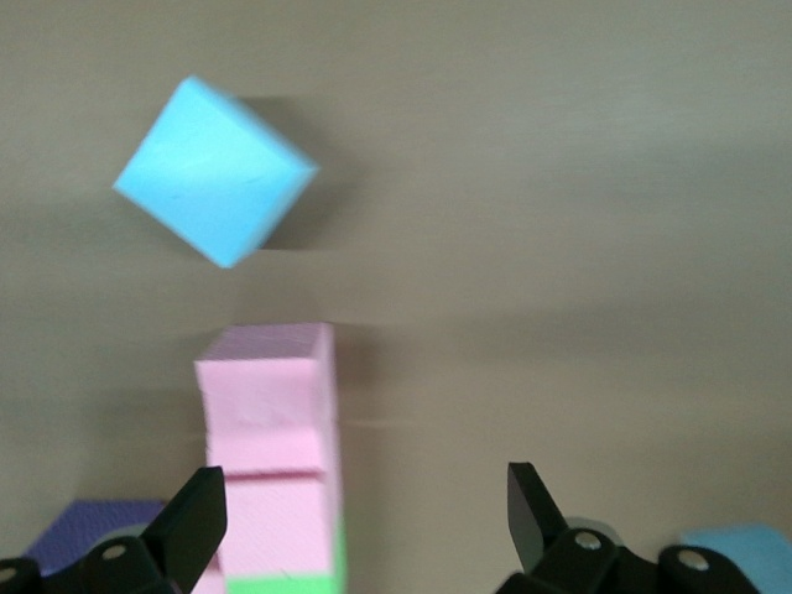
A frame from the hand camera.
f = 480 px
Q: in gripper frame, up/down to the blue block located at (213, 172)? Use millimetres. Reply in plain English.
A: Looking through the wrist camera, the vertical separation between the gripper's forward line and the blue block located at (213, 172) is 109 mm up.
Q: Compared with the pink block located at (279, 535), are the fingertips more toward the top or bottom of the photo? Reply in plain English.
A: The fingertips are closer to the top edge than the pink block located at (279, 535).
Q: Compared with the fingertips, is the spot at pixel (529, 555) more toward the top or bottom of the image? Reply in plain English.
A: The spot at pixel (529, 555) is closer to the bottom edge than the fingertips.
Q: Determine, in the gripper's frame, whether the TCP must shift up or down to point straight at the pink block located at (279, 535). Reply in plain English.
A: In the gripper frame, pointing straight at the pink block located at (279, 535) requires the gripper to move down.
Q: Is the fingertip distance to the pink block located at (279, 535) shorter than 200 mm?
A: yes
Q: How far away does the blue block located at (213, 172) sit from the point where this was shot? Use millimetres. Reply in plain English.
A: The depth at the blue block located at (213, 172) is 211 mm.
